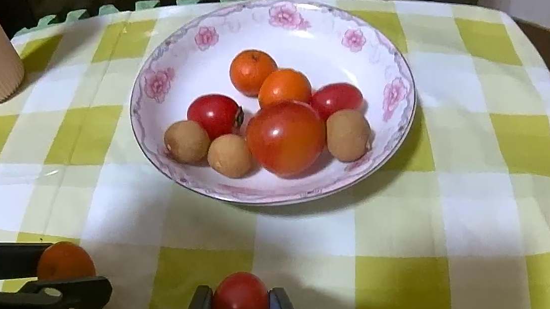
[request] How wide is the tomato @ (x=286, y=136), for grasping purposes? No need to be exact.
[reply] 4cm
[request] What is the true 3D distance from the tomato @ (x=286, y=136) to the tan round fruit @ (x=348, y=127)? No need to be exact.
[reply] 4cm
